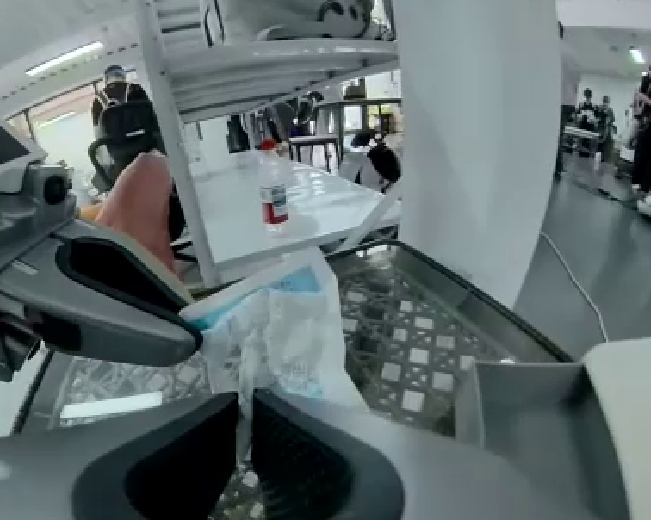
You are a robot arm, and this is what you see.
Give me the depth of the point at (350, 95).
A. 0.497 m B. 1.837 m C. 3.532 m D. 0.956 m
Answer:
C.
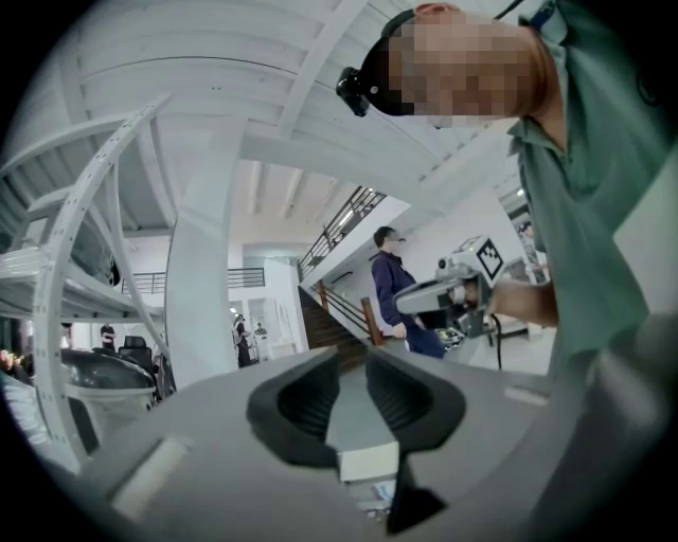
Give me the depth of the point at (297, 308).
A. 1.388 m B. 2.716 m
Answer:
B.
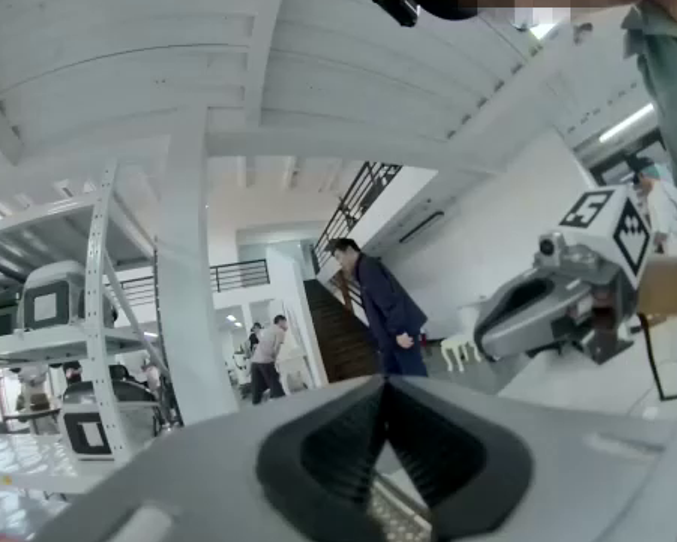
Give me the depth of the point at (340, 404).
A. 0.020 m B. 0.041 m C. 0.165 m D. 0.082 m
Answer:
D.
